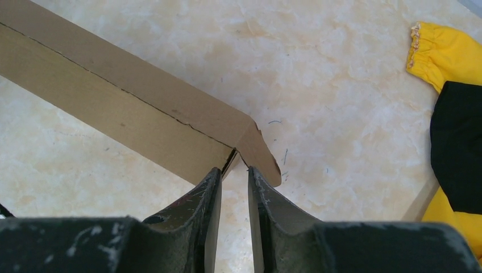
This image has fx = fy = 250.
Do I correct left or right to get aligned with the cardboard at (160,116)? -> Left.
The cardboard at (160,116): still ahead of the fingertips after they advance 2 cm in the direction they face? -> Yes.
